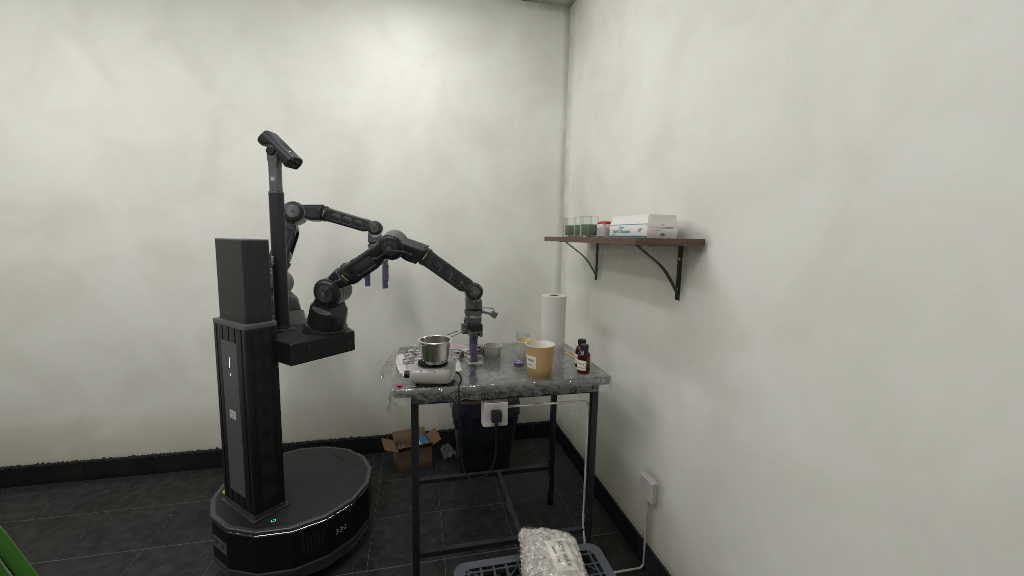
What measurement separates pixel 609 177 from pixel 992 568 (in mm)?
1611

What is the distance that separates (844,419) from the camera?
86.7 cm

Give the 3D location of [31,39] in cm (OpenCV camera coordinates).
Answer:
(-216.1, -111.7, 184.9)

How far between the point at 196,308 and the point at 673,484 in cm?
237.9

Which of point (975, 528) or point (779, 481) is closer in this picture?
point (975, 528)

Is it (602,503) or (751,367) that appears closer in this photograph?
(751,367)

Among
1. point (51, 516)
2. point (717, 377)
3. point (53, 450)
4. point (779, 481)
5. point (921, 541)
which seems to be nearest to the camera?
point (921, 541)

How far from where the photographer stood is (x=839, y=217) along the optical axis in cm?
87.4

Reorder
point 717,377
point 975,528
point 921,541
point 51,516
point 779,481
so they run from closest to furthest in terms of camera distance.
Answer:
point 975,528
point 921,541
point 779,481
point 717,377
point 51,516

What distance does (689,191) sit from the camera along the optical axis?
1.352 m

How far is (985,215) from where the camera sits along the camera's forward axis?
0.650 m

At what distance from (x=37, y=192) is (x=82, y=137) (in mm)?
328

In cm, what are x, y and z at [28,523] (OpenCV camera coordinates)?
(-210.9, 102.7, 179.3)

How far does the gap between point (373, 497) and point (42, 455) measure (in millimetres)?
1679

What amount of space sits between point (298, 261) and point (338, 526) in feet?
4.349

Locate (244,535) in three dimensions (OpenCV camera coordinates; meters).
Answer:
(-0.936, 0.866, 1.438)

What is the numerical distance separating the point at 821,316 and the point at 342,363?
2202 millimetres

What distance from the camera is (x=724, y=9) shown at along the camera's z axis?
119.4 centimetres

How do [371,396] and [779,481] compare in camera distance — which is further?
[371,396]

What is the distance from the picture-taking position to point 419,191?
7.569 feet

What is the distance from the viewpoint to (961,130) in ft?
2.224

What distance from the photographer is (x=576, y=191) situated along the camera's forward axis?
2.301 m

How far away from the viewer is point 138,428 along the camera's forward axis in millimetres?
2138
